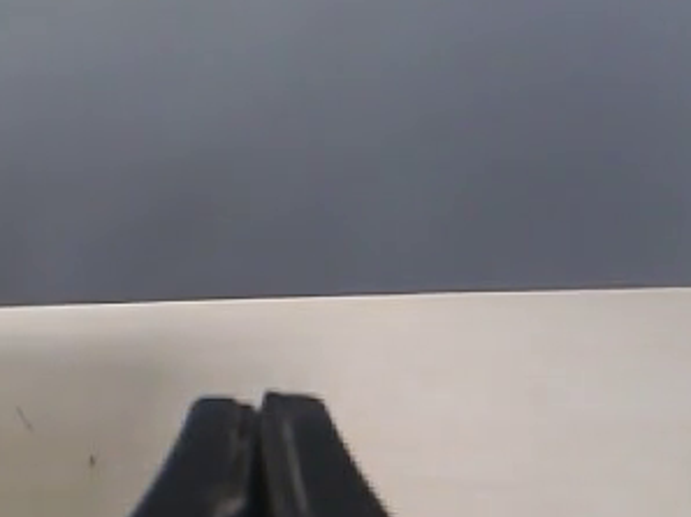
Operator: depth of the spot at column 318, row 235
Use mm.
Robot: Measured from the camera, the spot at column 318, row 235 is 1066 millimetres away.
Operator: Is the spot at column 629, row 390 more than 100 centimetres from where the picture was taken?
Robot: no
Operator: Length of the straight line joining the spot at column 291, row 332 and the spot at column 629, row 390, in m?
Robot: The actual distance between the spot at column 291, row 332 and the spot at column 629, row 390 is close to 0.193 metres.
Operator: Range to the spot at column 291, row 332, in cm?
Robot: The spot at column 291, row 332 lies at roughly 68.4 centimetres from the camera.
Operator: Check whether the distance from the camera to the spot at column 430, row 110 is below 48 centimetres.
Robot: no
